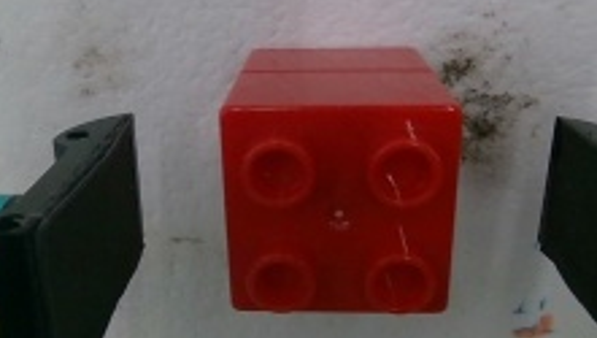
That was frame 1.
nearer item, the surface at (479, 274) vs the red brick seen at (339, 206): red brick seen at (339, 206)
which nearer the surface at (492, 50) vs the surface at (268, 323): surface at (492, 50)
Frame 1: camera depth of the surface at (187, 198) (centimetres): 12
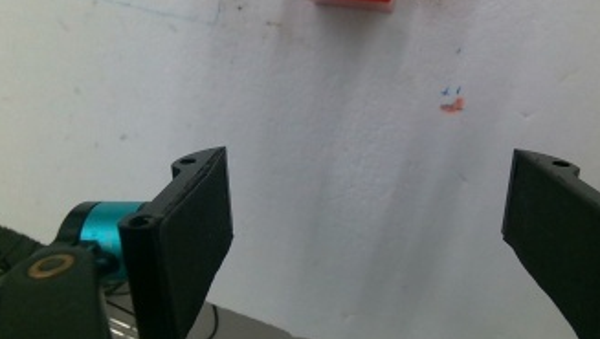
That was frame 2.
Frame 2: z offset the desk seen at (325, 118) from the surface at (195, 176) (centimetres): 8
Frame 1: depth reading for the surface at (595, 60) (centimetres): 11
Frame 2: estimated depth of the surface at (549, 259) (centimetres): 8
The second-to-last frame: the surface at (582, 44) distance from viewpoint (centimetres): 11
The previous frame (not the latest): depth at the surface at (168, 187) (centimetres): 12
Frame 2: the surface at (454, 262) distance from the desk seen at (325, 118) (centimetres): 8
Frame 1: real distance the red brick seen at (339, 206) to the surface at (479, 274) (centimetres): 6
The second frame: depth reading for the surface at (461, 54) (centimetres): 15
